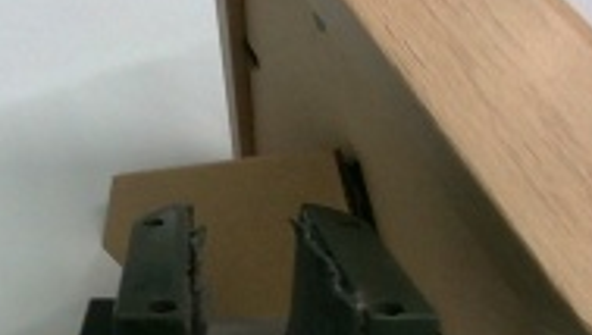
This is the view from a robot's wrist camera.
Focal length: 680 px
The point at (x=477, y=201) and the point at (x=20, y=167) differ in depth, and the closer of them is the point at (x=477, y=201).
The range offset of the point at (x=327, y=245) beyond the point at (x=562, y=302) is 3 cm.
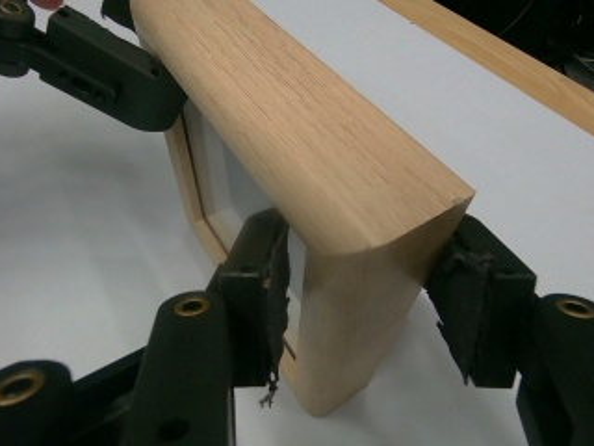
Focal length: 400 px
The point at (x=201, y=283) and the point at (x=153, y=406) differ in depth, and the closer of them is the point at (x=153, y=406).
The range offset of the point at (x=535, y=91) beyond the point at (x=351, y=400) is 18 cm.
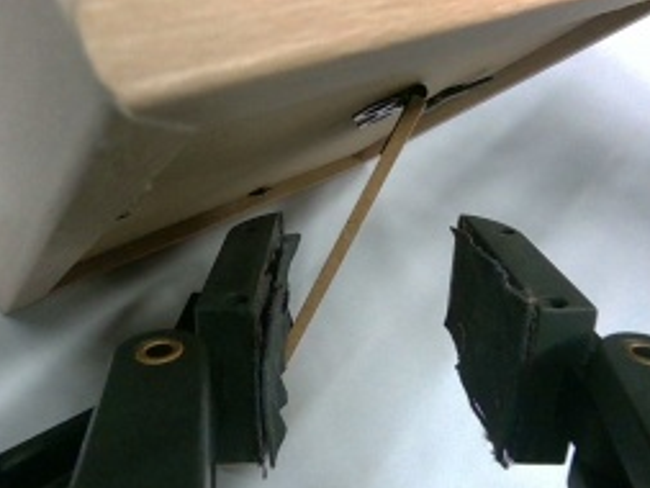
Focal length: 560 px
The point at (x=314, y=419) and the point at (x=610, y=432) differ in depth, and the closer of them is the point at (x=610, y=432).
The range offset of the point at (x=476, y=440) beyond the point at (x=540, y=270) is 7 cm.
